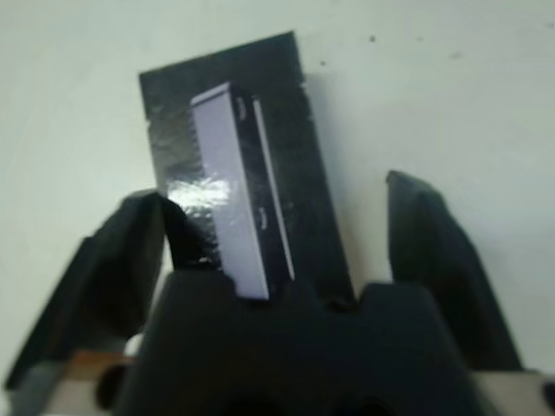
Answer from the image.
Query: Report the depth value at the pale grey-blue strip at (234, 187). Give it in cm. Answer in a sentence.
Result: Relative to the camera, the pale grey-blue strip at (234, 187) sits at a depth of 8 centimetres.
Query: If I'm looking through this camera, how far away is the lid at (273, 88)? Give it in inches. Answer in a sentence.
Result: The depth of the lid at (273, 88) is 3 inches.
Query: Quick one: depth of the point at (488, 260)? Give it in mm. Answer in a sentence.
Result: The point at (488, 260) sits 97 millimetres from the camera.
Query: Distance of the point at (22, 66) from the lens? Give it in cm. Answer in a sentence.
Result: The camera is separated from the point at (22, 66) by 12 centimetres.
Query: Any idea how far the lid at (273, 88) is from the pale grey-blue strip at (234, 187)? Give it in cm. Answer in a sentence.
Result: From the lid at (273, 88) to the pale grey-blue strip at (234, 187) it is 3 centimetres.
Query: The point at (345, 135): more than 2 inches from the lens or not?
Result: yes
